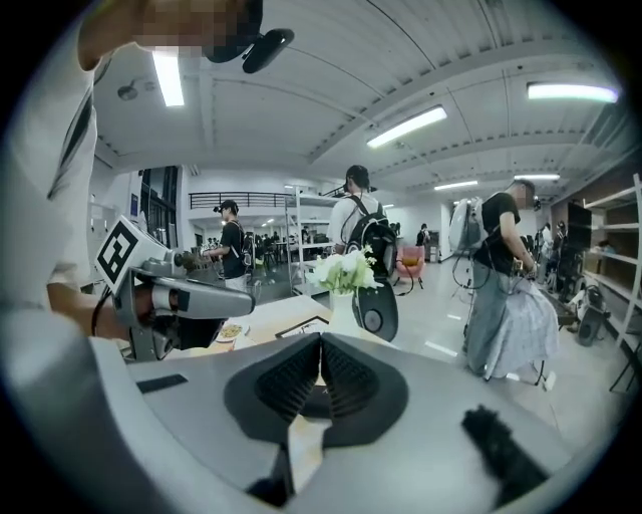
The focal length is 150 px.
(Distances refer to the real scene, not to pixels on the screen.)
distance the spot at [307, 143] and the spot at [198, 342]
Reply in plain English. The spot at [307, 143] and the spot at [198, 342] sit about 121.7 in from each other.
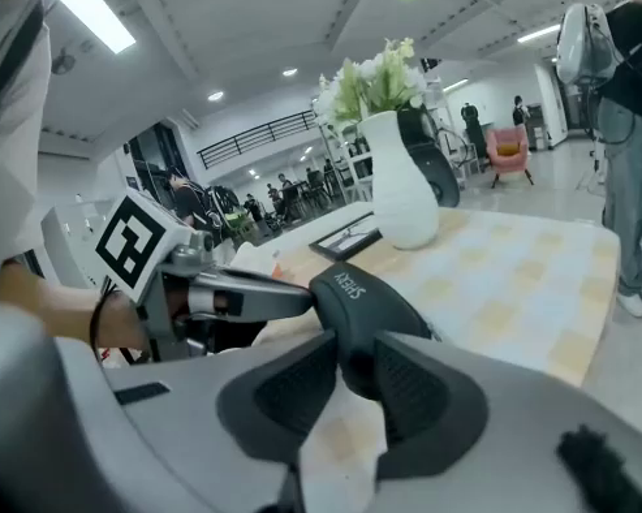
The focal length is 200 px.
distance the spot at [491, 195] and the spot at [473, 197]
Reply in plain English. The spot at [491, 195] and the spot at [473, 197] sit about 10.4 in from each other.
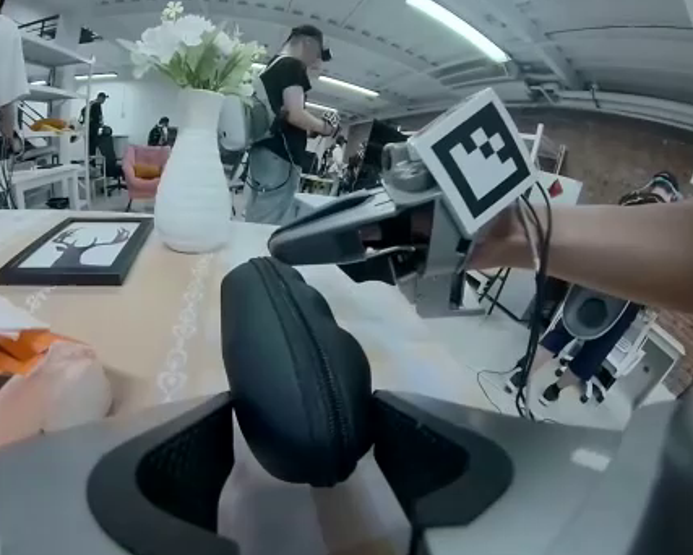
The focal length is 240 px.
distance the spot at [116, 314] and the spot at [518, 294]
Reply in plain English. The spot at [116, 314] and the spot at [518, 294] sit about 128.3 in from each other.
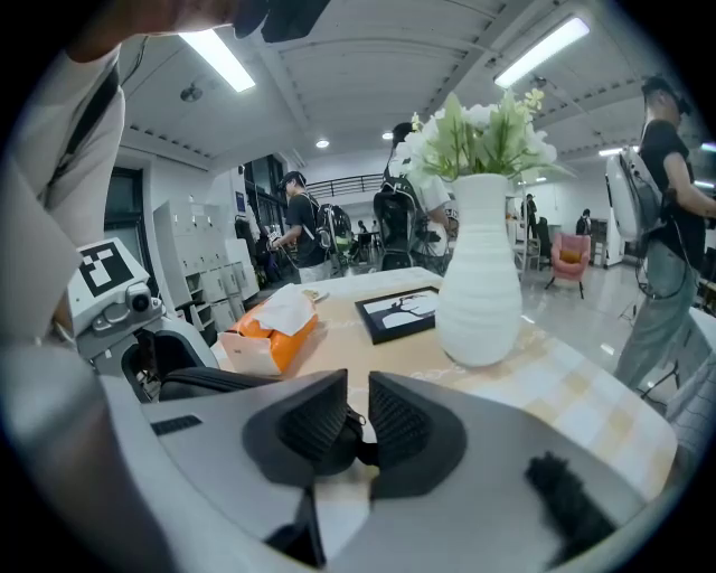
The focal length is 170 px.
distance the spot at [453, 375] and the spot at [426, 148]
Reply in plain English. The spot at [453, 375] and the spot at [426, 148] sit about 9.9 in from each other.
